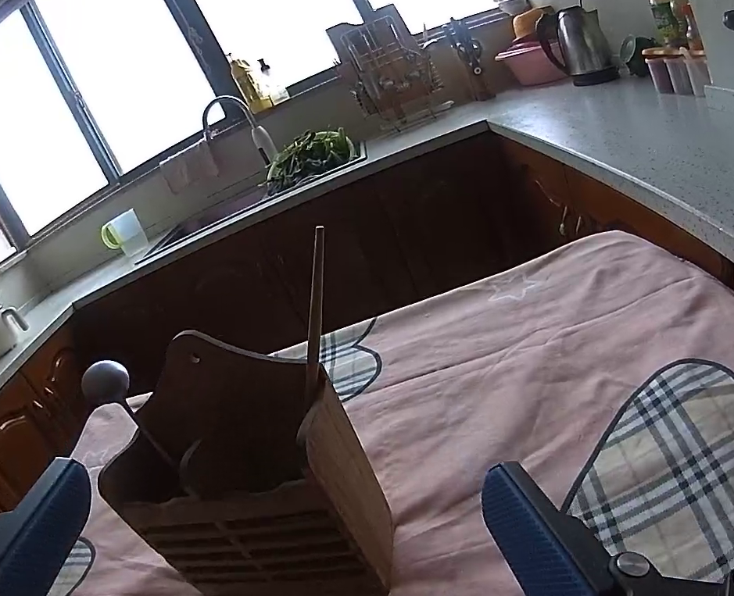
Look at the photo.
Work out how far the spot at (291, 73) is from the camera's viewpoint. In m, please.
=> Its depth is about 1.81 metres.
Camera-wise, the spot at (624, 364) or the spot at (234, 197), which is closer?
=> The spot at (624, 364).
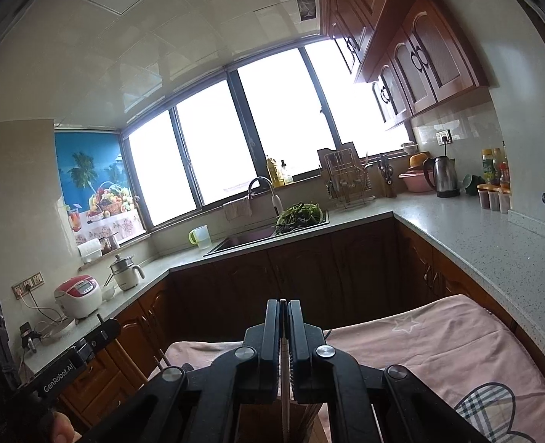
Work out how far the spot at (210, 305) is from the camera's viewpoint. In m, please.
=> Its depth is about 1.44 metres.
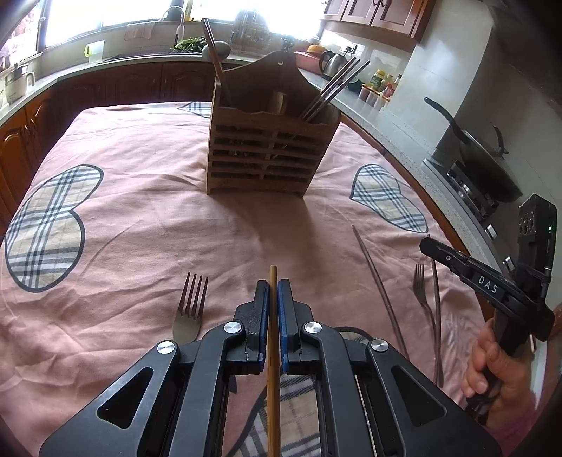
Work out how far the spot at (218, 364) is from the camera's viewpoint. In m, please.
=> Its depth is about 0.05 metres.
